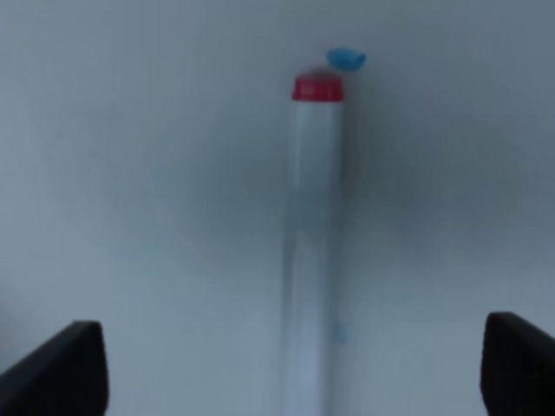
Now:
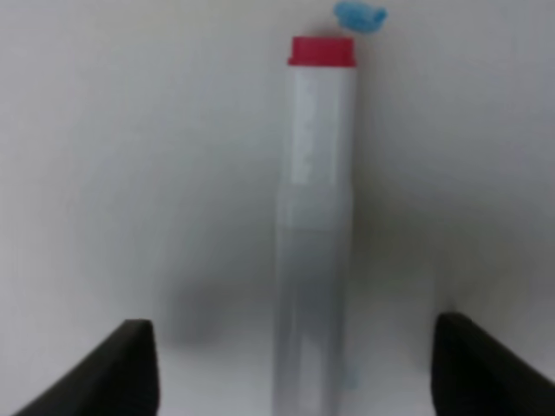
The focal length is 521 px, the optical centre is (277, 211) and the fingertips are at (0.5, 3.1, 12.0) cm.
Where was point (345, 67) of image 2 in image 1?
[335, 101]
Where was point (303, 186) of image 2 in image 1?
[303, 189]
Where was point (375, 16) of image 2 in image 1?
[358, 58]
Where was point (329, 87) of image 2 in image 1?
[322, 116]
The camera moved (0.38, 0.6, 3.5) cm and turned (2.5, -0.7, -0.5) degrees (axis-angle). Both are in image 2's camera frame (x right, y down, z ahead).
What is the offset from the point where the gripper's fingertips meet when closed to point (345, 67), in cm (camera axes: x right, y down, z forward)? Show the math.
Same point in image 1: (335, 101)
Lens distortion: small
Without the rotation = (335, 101) rotated by (-2.5, 0.7, 0.5) degrees = (342, 125)
Parallax in y = 125 − 67 = 58 px
Pixels from centre = 125 − 211 = -86 px
Depth = (focal length × move down − pixels from centre × move ahead) ÷ parallax = (521 × 0.6 − (-86) × 3.5) ÷ 58 = (312.6 − (-301)) ÷ 58 = 613.6 ÷ 58 = 10.6 cm
Right of the camera = (x − centre x) × depth ÷ focal length = (345 − 277) × 10.6 ÷ 521 = 1.4 cm
Down from the camera = (y − centre y) × depth ÷ focal length = (67 − 211) × 10.6 ÷ 521 = -2.9 cm
Offset = (right, down, depth) − fingertips = (1.4, -2.9, 10.6) − (0.5, 3.1, 12.0) = (0.9, -6.0, -1.4) cm
Between the fingers? no
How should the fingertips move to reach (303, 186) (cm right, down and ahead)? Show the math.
Same point in image 1: (303, 189)
Lens distortion: small
Without the rotation = (303, 189) rotated by (-2.5, 0.7, 0.5) degrees = (309, 212)
Parallax in y = 212 − 186 = 26 px
Pixels from centre = 212 − 211 = 1 px
Depth = (focal length × move down − pixels from centre × move ahead) ÷ parallax = (521 × 0.6 − 1 × 3.5) ÷ 26 = (312.6 − 3.5) ÷ 26 = 309.1 ÷ 26 = 11.9 cm
Right of the camera = (x − centre x) × depth ÷ focal length = (303 − 277) × 11.9 ÷ 521 = 0.6 cm
Down from the camera = (y − centre y) × depth ÷ focal length = (186 − 211) × 11.9 ÷ 521 = -0.6 cm
Offset = (right, down, depth) − fingertips = (0.6, -0.6, 11.9) − (0.5, 3.1, 12.0) = (0.1, -3.7, -0.1) cm
Between the fingers? no
